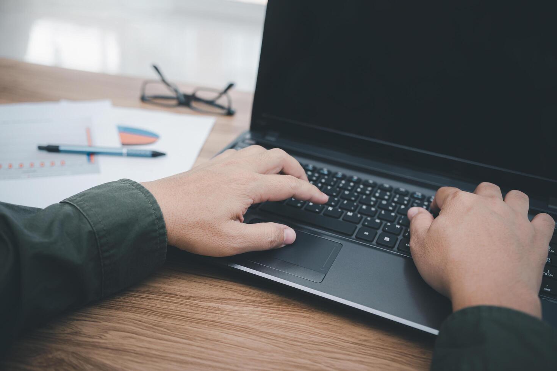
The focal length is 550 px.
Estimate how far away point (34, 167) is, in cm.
61.4
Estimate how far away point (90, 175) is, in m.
0.61
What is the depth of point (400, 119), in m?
0.62
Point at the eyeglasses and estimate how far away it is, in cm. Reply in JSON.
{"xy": [190, 101], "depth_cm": 82.7}
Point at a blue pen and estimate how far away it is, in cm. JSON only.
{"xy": [100, 150], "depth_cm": 65.0}
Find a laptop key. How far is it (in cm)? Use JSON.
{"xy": [310, 218], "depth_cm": 54.6}
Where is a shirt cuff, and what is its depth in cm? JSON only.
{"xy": [124, 231], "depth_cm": 45.8}
